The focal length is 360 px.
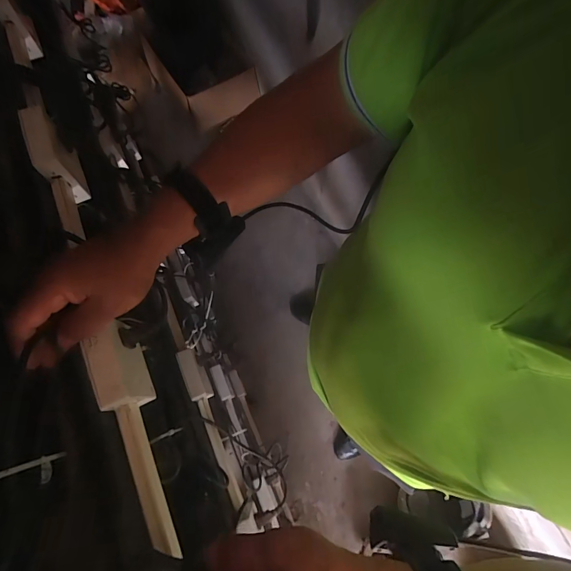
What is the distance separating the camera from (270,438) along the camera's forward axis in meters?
1.246

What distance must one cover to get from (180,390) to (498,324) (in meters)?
0.513

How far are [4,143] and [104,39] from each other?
1392 mm

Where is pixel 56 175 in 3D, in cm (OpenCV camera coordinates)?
(-26.2, -12.6, 40.5)

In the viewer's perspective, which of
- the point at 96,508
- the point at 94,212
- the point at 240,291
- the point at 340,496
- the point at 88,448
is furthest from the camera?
the point at 240,291

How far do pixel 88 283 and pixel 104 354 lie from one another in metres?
0.078

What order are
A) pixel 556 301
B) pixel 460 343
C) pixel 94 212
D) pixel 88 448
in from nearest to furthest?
pixel 556 301 → pixel 460 343 → pixel 88 448 → pixel 94 212

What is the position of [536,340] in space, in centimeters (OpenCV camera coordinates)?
(11.6, 2.5, 17.0)

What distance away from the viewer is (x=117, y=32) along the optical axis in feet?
4.526

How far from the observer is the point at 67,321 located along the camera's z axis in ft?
1.005

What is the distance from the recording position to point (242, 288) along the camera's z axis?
4.631 feet

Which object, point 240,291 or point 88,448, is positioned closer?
point 88,448

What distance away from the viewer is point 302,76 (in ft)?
1.108

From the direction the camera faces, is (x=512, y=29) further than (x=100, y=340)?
No

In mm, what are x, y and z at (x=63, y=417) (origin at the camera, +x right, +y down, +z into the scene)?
(-192, 113, 312)

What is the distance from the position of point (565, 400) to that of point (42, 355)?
362 millimetres

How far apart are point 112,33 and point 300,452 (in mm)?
1727

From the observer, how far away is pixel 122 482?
303 millimetres

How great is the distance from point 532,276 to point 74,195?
47.9 centimetres

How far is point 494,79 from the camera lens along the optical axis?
0.174m

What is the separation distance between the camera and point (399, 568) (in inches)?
10.83

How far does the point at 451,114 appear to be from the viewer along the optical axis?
194 mm

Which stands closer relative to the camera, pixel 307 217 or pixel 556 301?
pixel 556 301
